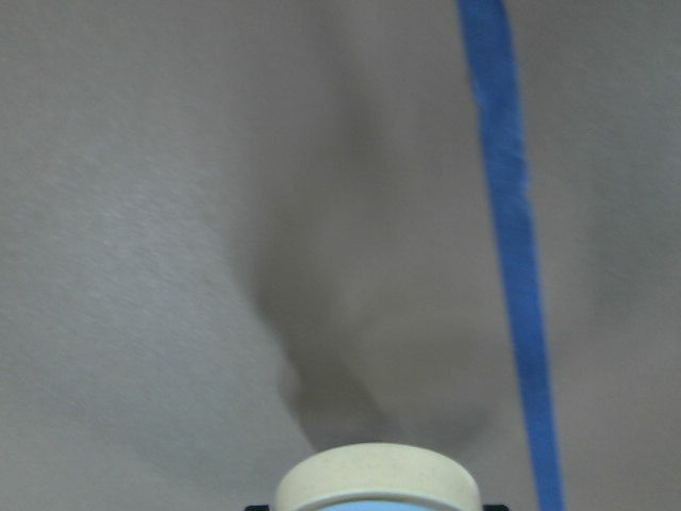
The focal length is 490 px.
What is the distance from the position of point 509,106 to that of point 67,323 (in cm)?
14.1

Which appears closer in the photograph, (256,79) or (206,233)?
(256,79)

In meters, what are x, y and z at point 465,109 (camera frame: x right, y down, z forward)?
(0.031, -0.036, 0.121)

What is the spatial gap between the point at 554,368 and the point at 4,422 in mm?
193

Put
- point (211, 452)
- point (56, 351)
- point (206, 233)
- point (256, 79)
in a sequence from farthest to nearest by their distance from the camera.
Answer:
point (211, 452)
point (56, 351)
point (206, 233)
point (256, 79)

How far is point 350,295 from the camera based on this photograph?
149 millimetres

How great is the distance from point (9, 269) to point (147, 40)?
0.259 feet

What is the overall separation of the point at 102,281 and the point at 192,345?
3.3 centimetres

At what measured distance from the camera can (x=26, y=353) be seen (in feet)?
0.516

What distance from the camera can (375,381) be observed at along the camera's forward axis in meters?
0.169

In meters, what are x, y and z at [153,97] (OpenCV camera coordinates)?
(-0.044, -0.038, 0.117)

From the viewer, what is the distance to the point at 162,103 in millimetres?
118

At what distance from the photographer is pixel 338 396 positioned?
172 millimetres

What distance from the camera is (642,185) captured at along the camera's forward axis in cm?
13.3

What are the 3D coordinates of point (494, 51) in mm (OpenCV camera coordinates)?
(36, -48, 115)

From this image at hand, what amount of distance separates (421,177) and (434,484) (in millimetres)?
78

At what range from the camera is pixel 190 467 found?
190 millimetres

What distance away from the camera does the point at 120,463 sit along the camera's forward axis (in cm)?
18.7

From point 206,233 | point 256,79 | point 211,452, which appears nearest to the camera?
point 256,79

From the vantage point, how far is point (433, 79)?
0.384 ft

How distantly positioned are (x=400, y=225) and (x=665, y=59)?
74 millimetres

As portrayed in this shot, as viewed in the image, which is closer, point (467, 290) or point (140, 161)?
point (140, 161)
